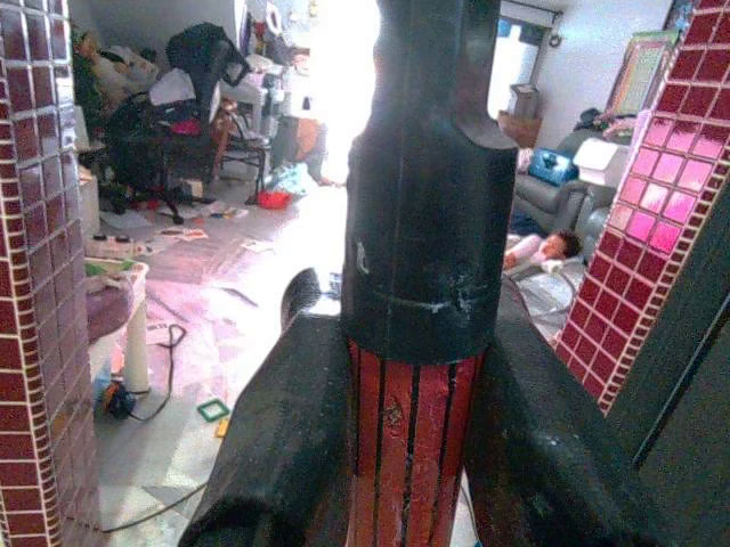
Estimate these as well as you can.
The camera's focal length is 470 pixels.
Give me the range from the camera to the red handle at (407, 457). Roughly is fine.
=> Close to 0.07m.
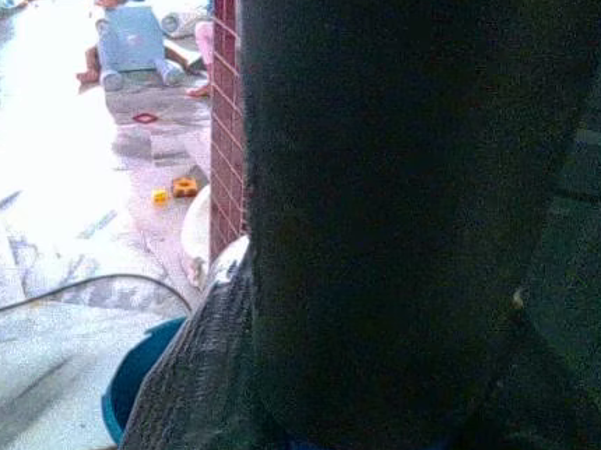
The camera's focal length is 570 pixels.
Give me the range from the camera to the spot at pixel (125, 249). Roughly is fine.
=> Close to 1.45m.
